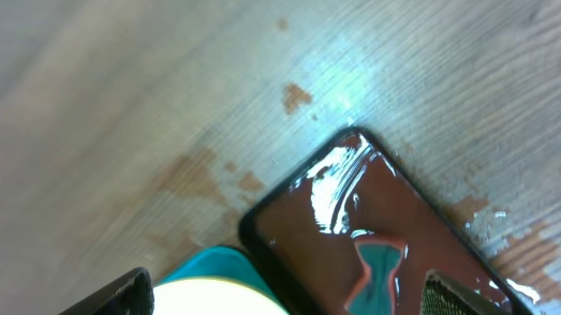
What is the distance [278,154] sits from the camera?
0.41 m

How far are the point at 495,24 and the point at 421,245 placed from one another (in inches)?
9.42

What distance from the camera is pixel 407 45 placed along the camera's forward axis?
36.6 centimetres

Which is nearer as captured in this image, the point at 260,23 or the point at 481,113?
the point at 481,113

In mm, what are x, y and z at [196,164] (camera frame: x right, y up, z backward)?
(-107, -9, -446)

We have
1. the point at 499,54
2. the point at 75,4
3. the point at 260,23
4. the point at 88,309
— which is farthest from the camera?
the point at 75,4

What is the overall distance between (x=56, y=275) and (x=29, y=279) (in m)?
0.06

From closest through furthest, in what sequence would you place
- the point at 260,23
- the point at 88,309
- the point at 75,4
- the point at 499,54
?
1. the point at 88,309
2. the point at 499,54
3. the point at 260,23
4. the point at 75,4

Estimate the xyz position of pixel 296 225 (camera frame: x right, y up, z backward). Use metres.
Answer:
(0.019, -0.081, -0.412)

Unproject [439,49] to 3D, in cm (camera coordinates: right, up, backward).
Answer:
(16.5, 11.2, -35.7)

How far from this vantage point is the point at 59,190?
513mm

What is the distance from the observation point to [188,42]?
43.7 cm

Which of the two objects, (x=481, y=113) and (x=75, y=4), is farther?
(x=75, y=4)

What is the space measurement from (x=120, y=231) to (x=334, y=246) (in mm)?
299

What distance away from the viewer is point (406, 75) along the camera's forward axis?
36.8cm

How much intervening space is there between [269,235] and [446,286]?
0.35m

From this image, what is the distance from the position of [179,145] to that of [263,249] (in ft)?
0.56

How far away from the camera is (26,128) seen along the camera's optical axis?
1.709ft

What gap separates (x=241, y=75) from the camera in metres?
0.42

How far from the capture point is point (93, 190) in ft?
1.62

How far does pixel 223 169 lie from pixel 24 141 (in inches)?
12.97

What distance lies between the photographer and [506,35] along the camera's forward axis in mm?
339

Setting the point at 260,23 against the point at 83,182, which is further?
the point at 83,182
